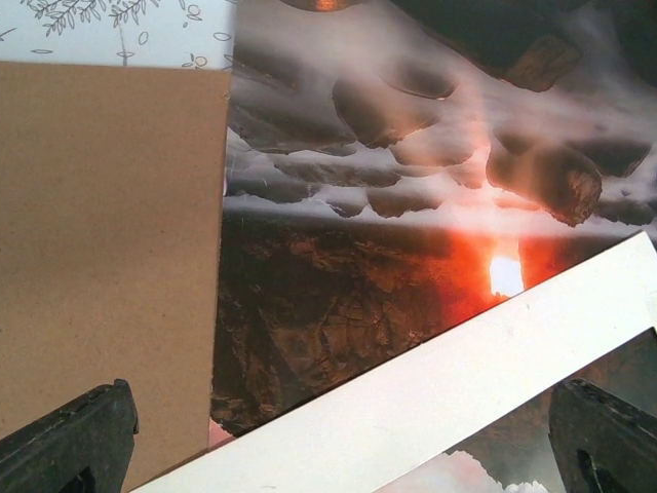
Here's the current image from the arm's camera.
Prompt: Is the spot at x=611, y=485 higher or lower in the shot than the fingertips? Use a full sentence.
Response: The spot at x=611, y=485 is lower in the shot.

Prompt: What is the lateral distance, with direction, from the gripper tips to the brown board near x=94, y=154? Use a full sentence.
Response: Measured left/right from the fingertips, the brown board near x=94, y=154 sits 11.1cm to the left.

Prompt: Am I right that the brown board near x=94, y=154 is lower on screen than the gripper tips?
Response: No.

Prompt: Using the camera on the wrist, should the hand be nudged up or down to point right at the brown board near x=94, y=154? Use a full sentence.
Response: To point right at the brown board near x=94, y=154, the image-frame shift for the gripper is up.

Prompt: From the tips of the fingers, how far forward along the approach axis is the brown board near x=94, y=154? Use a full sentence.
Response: The axial distance from the jaws to the brown board near x=94, y=154 is 12.6cm.

